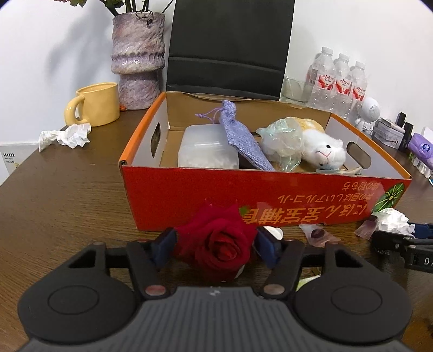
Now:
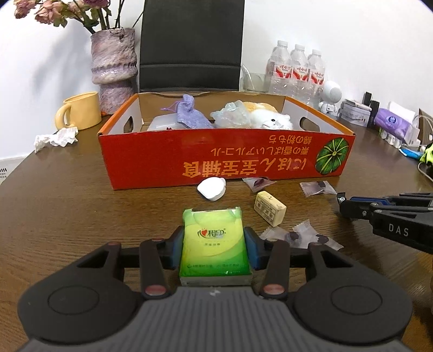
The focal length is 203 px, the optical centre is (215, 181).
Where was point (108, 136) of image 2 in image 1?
[133, 167]
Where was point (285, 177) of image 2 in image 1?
[342, 222]
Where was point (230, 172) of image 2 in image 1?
[291, 219]
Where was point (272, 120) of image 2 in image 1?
[328, 146]
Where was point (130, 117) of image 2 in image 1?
[158, 124]
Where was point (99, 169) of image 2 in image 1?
[116, 191]
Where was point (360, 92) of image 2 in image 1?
[395, 111]
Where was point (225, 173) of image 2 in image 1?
[285, 221]
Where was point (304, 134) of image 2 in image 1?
[374, 180]
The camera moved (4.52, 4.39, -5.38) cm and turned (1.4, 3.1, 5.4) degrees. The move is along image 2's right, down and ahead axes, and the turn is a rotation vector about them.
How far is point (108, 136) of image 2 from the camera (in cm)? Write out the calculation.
Same point in image 1: (133, 167)
Lens distortion: too large to triangulate
Estimated depth ≈ 17.8 cm
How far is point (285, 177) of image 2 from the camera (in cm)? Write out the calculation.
Same point in image 1: (342, 222)
Lens distortion: too large to triangulate
Estimated depth ≈ 25.5 cm
